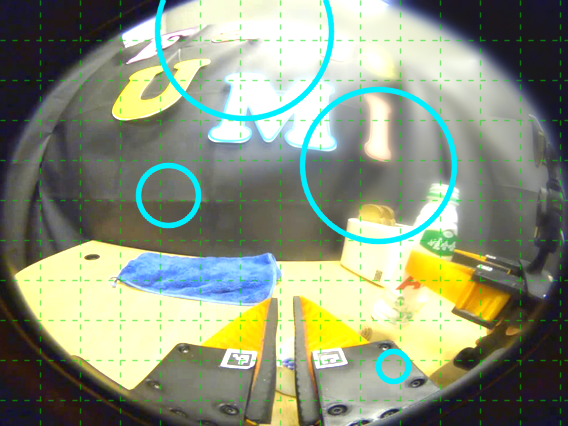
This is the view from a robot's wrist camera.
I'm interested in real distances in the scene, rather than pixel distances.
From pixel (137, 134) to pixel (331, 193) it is 695 mm.
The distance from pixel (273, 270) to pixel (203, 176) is 357 mm.
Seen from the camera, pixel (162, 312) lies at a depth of 236 mm.
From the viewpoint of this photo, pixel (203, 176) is 506 mm away.
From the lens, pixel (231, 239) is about 543 mm away.
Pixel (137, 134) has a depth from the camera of 426 mm.
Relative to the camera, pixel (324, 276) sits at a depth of 493 mm.
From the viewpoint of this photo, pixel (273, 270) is 427 mm away.
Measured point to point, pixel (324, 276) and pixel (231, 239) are 299 mm apart.
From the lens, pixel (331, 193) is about 586 mm away.
